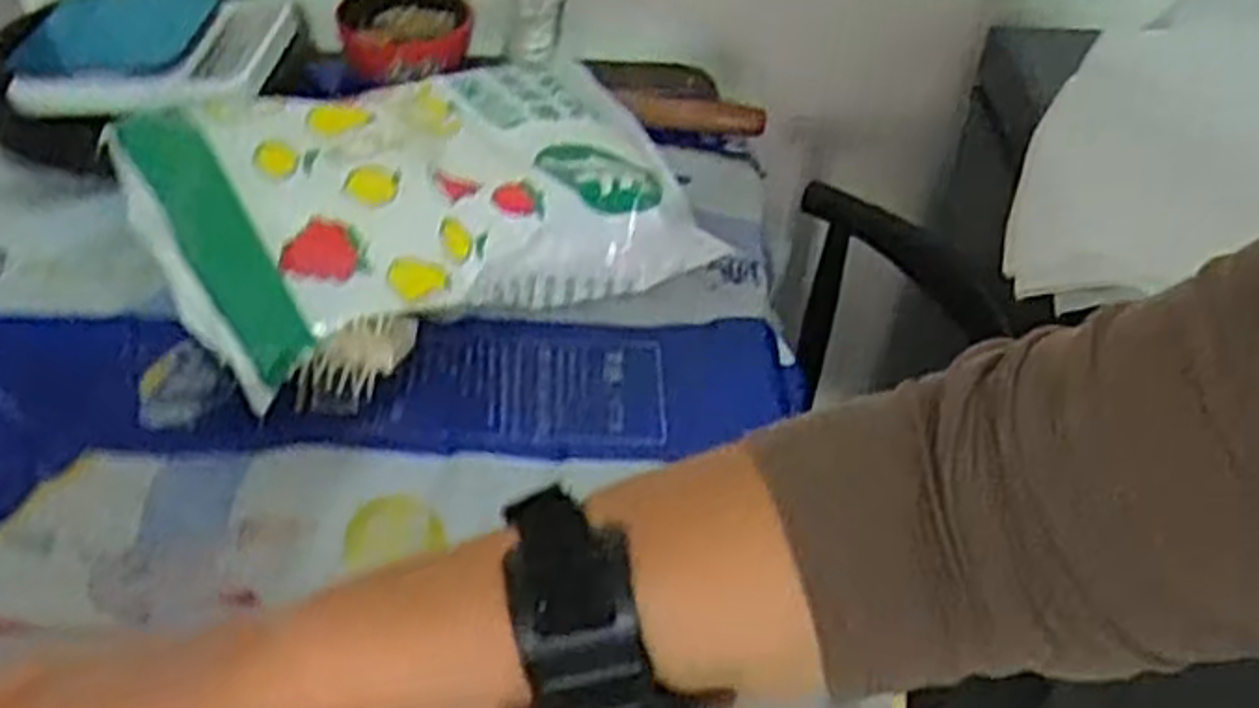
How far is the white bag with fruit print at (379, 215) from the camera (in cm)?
82.1
